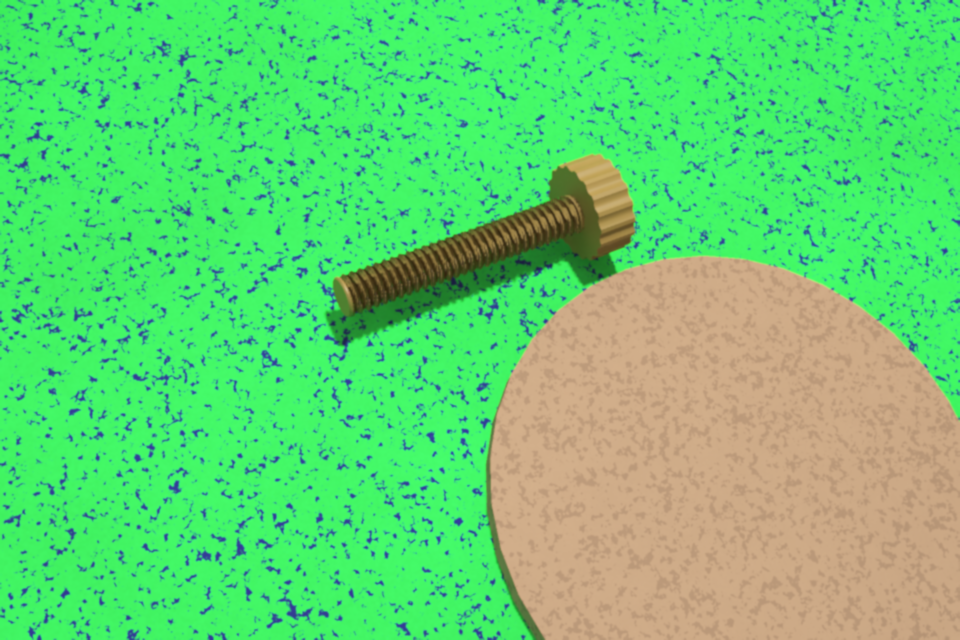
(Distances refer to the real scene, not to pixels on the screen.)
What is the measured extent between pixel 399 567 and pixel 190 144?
0.299 ft

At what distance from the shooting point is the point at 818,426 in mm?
281

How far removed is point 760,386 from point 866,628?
0.05m

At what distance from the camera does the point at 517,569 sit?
25.6cm

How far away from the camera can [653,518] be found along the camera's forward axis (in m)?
0.27

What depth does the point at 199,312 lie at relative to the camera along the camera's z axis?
268mm

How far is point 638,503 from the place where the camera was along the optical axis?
0.873 ft

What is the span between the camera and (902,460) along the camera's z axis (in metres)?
0.28

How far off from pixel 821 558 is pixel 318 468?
0.306 ft

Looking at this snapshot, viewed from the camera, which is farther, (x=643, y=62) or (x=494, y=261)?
(x=643, y=62)

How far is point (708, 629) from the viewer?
0.850 ft

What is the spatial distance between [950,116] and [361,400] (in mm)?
150

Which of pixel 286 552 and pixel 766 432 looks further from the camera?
pixel 766 432

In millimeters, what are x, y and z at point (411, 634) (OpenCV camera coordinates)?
(-12, 54, 252)

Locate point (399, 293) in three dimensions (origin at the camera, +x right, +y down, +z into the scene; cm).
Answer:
(-1.5, -0.5, 26.7)

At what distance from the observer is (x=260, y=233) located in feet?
0.91

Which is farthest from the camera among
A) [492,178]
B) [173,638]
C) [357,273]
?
[492,178]
